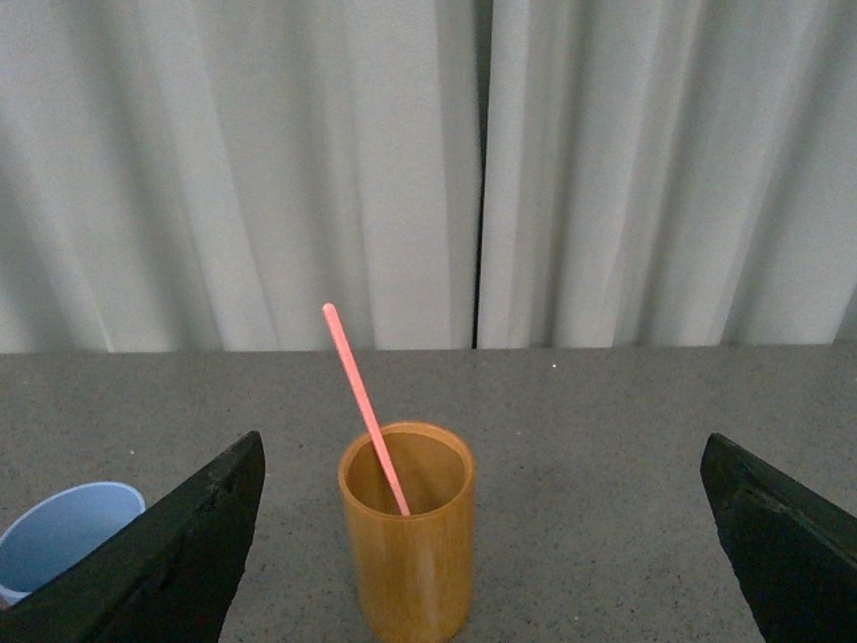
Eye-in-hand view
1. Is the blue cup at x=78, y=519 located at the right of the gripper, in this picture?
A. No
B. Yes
A. No
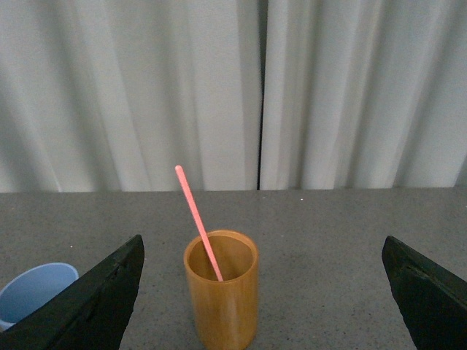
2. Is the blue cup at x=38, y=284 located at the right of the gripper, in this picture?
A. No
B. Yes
A. No
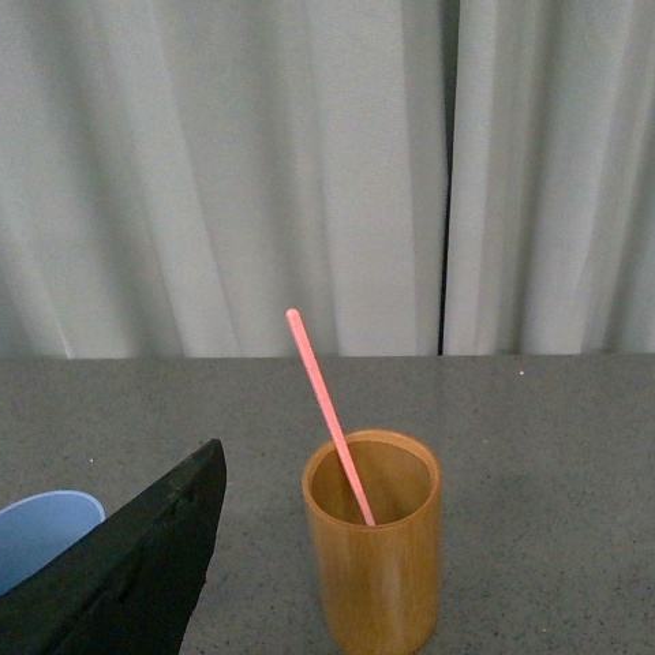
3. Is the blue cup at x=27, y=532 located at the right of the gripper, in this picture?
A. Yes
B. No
B. No
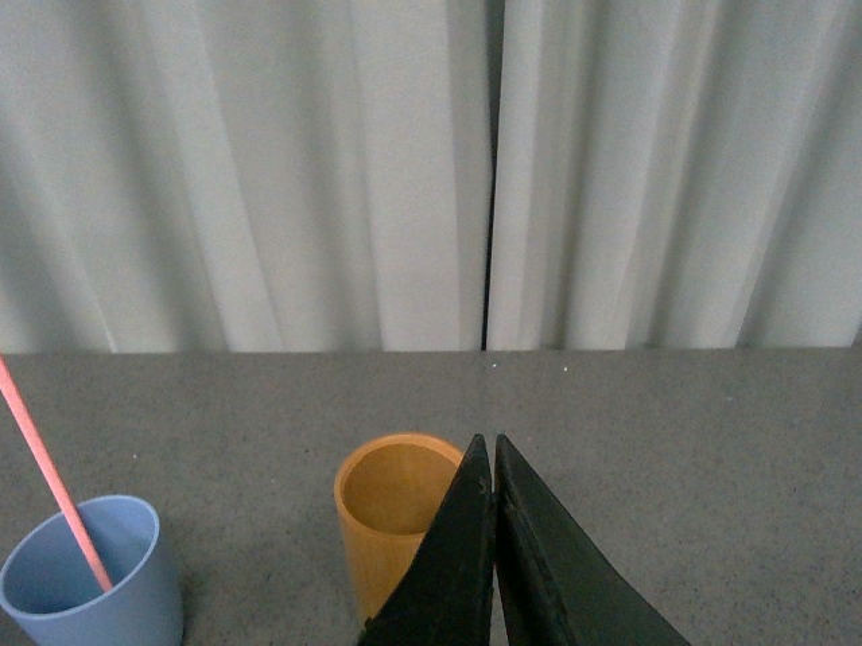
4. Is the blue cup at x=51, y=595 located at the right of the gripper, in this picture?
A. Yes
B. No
B. No
